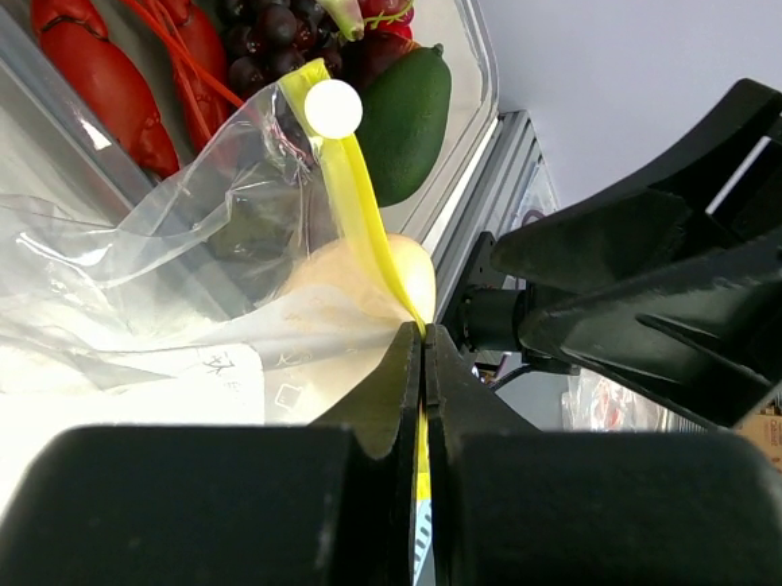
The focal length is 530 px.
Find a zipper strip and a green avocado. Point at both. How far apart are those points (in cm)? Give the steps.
Zipper strip: pixel (357, 197), depth ≈ 13.6 cm
Green avocado: pixel (411, 116), depth ≈ 29.4 cm
Difference in the image plane ≈ 6.7 cm
Depth difference = 29.4 - 13.6 = 15.8 cm
Distance = √(difference in the image plane² + depth difference²) = √(6.7² + 15.8²) = 17.2 cm
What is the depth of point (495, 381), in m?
0.592
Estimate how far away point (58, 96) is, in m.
0.157
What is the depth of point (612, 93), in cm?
63.0
